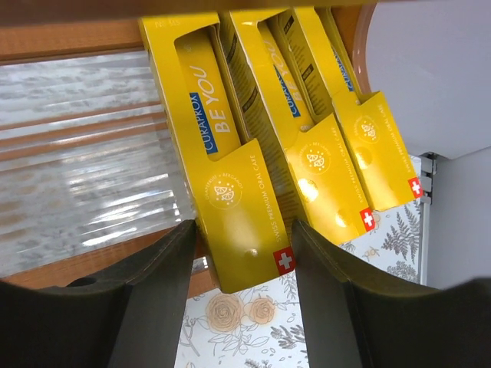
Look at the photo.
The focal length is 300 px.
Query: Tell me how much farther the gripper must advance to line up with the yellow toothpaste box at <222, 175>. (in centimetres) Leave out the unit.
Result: 0.8
